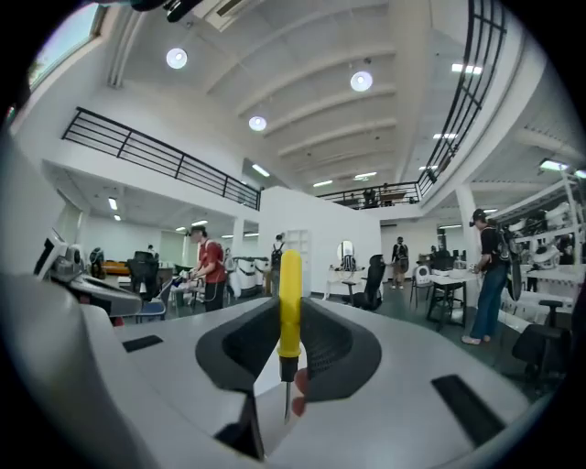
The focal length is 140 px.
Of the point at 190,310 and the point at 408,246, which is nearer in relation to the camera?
the point at 190,310

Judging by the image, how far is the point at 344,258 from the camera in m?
2.850

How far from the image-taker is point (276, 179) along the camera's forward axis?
6.003 meters

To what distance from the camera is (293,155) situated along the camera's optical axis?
5645 millimetres

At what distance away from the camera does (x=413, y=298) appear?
7.734 ft

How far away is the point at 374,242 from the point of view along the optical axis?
2.919 m

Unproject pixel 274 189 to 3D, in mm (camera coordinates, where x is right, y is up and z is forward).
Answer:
(-654, 1448, 4436)

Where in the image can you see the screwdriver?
(289,301)

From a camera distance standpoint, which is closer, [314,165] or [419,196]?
[419,196]

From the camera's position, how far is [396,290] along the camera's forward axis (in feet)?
10.156

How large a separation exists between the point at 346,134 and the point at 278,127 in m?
2.478

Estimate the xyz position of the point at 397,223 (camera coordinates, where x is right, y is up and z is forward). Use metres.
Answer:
(3.707, 0.319, 4.269)

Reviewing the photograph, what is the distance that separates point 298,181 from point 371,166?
377.6 centimetres

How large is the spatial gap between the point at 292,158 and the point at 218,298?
6099 mm

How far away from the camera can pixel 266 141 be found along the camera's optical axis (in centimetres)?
497.9

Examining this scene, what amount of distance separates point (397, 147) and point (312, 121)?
3.440 metres

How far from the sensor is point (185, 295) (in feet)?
7.249

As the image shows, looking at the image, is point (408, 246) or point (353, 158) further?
point (353, 158)
